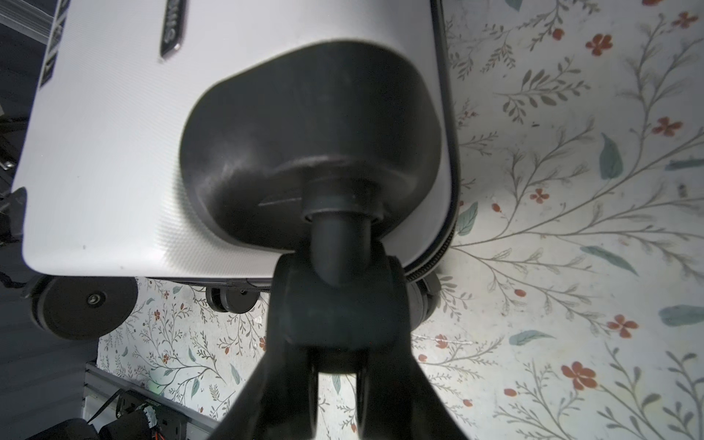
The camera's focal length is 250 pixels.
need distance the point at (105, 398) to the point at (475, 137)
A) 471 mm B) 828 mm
B
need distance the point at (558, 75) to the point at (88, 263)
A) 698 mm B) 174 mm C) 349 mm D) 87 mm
C
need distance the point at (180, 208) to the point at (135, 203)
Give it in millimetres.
25 mm
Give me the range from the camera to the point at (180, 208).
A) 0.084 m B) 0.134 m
A
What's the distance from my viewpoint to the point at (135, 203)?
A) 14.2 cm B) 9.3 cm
B
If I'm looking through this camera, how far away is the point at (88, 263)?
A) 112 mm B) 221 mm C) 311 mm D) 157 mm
A
